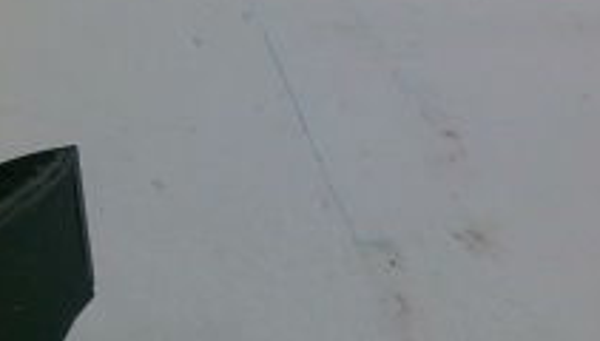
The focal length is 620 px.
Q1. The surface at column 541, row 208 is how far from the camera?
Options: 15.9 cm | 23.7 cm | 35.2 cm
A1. 23.7 cm

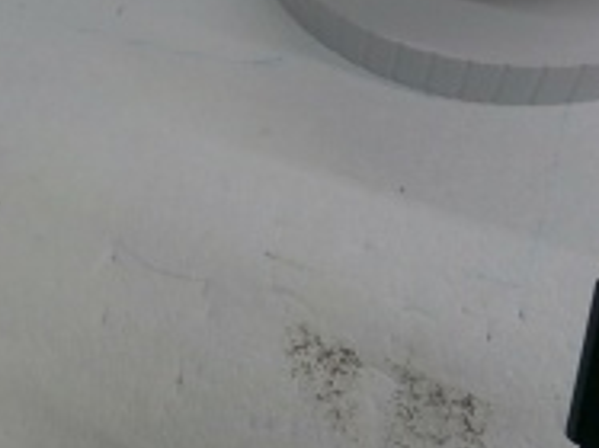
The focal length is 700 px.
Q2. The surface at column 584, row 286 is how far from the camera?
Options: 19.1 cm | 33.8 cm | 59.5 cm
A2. 19.1 cm

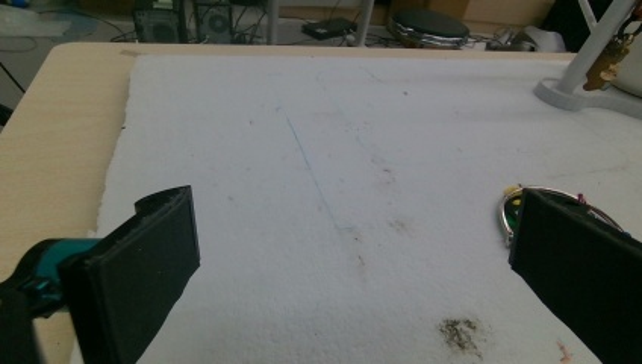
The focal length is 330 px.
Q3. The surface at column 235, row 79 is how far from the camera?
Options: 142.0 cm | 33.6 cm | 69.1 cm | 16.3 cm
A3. 33.6 cm

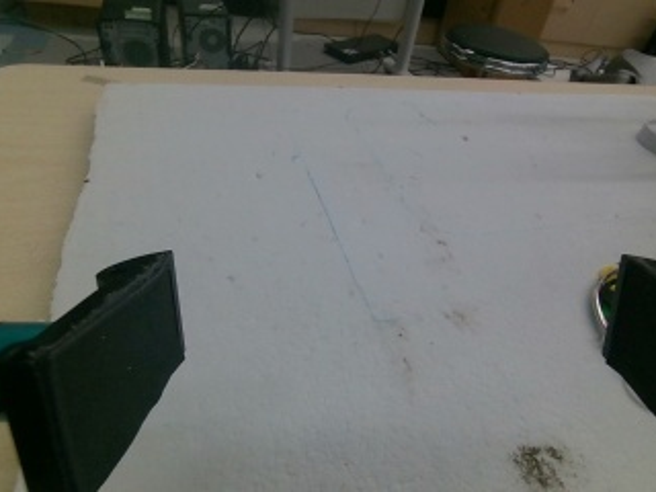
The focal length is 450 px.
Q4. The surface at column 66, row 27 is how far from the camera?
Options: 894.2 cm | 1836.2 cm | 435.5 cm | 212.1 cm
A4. 212.1 cm

